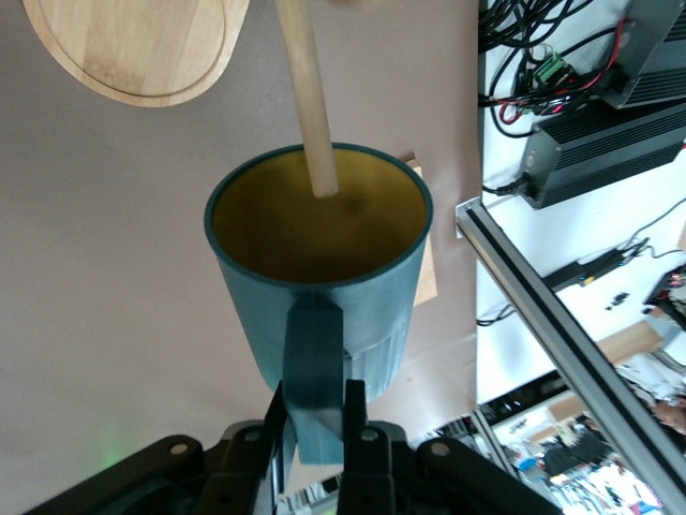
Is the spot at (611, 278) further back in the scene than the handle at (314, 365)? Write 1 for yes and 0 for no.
1

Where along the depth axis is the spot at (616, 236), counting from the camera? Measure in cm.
About 90.5 centimeters from the camera.

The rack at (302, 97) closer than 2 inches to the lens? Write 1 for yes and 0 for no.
0

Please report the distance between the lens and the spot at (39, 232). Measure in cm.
It's roughly 40.2 centimeters from the lens.

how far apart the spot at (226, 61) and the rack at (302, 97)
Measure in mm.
Estimated: 238 millimeters.

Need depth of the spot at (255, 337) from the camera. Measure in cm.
Somewhere near 15.5 centimeters.

